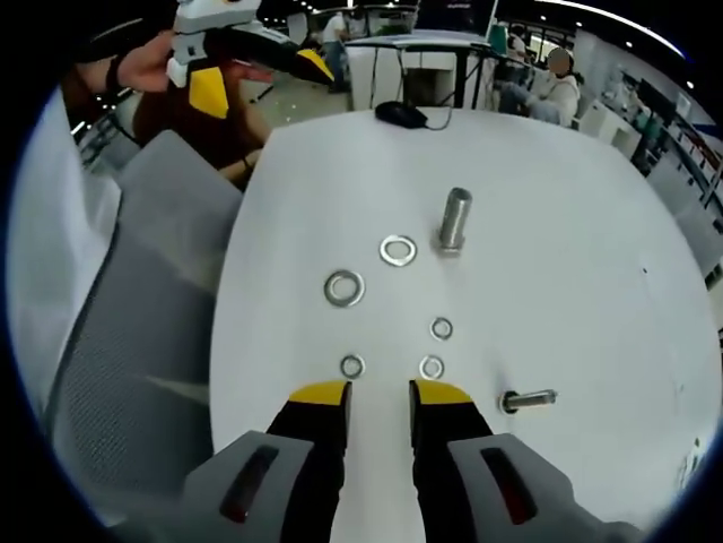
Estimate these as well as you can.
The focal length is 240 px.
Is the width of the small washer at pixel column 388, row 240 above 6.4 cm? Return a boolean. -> False
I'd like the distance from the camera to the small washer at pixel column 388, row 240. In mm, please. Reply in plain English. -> The range from the camera to the small washer at pixel column 388, row 240 is 233 mm.
